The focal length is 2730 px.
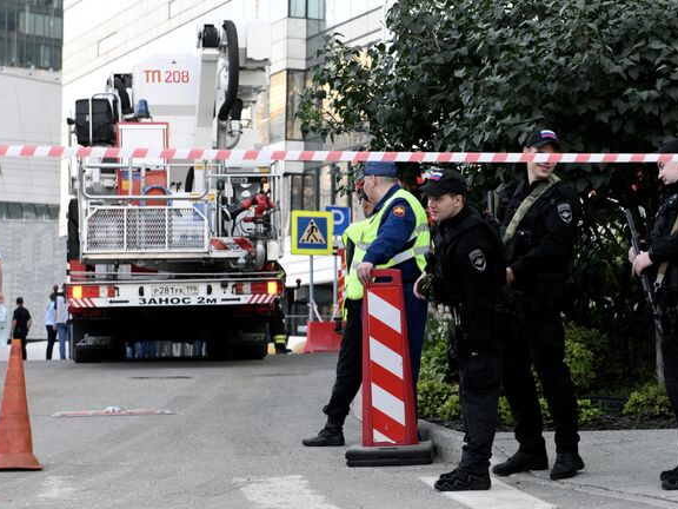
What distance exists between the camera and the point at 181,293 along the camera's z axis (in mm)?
34100

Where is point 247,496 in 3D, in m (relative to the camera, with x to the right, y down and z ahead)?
(-0.43, 1.15, 12.96)

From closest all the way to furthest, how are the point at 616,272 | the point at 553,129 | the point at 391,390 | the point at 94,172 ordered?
the point at 391,390 → the point at 553,129 → the point at 616,272 → the point at 94,172

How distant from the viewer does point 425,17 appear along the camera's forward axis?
70.3ft

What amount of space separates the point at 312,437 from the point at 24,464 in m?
3.19

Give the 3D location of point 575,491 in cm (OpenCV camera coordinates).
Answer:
(113, 113, 1302)

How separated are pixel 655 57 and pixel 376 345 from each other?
324 centimetres

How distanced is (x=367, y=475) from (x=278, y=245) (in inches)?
791

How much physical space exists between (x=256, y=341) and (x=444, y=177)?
76.6 feet

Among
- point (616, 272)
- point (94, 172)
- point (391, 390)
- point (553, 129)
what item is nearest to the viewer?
point (391, 390)

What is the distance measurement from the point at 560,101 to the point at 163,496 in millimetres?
5977

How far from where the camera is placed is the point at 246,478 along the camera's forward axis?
14.2 meters

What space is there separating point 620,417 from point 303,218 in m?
31.3

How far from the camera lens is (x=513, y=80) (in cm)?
1802

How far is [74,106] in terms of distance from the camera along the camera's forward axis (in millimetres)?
36431

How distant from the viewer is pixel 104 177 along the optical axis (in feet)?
112

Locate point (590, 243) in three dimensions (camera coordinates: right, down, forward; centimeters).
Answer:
(194, -9, 2108)

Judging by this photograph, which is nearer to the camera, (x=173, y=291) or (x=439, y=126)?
(x=439, y=126)

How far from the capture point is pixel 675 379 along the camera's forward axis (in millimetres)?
12943

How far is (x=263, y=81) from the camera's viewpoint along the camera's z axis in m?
37.7

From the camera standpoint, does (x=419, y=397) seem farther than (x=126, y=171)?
No

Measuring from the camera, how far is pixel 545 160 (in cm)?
1395

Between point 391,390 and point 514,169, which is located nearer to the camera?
point 391,390
